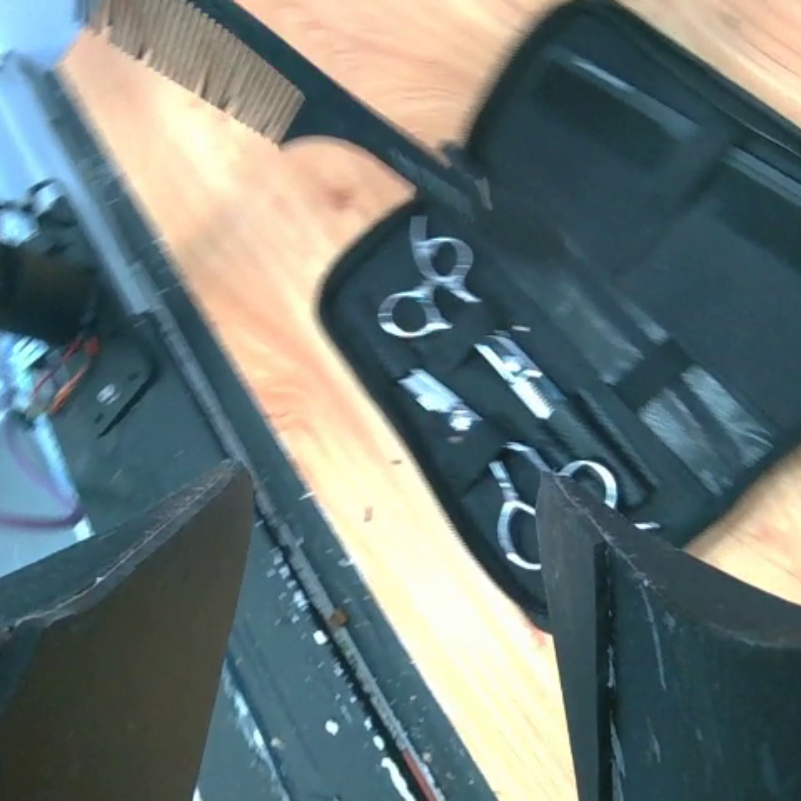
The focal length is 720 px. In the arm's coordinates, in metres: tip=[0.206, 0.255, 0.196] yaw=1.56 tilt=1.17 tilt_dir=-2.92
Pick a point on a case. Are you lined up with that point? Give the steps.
Case: pixel (753, 276)
Where the gripper would land, going straight down: (615, 524)
Error right in the picture ~ 0.065 m
Error up in the picture ~ 0.093 m
Picture right, in the arm's axes = (cos(yaw), sin(yaw)) = (cos(1.56), sin(1.56)) = (0.011, 1.000)
Picture up, in the arm's axes = (-sin(yaw), cos(yaw)) = (-1.000, 0.011)
Move = error right * picture right + error up * picture up = 0.065 * (0.011, 1.000) + 0.093 * (-1.000, 0.011) = (-0.092, 0.066) m
Target = tip + move = (0.206, 0.255) + (-0.092, 0.066) = (0.114, 0.321) m
Length of the move = sqrt((-0.092)**2 + 0.066**2) = 0.113 m
Lined up (within 0.02 m)? 0.113 >= 0.02, so no
